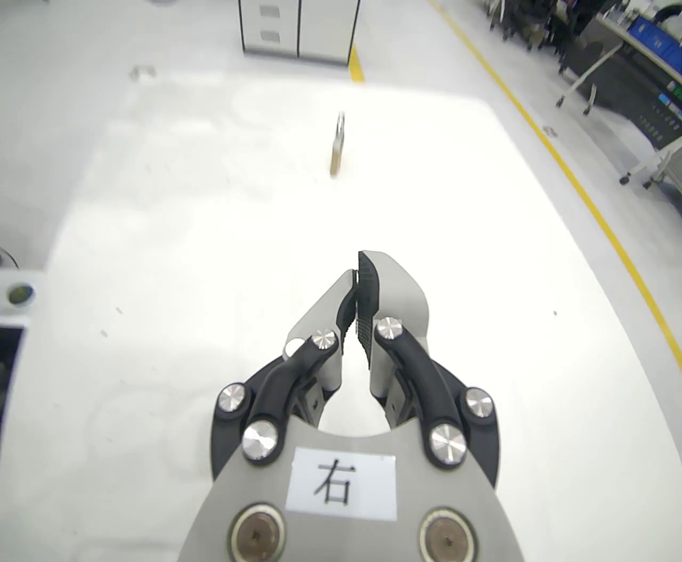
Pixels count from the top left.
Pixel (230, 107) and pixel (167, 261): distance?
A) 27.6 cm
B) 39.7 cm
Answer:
A
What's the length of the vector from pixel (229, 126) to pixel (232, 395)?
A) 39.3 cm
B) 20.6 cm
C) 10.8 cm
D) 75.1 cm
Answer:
A
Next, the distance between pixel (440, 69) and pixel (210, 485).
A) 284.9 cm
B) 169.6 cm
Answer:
A
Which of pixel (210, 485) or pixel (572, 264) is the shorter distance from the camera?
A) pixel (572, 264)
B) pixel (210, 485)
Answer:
B
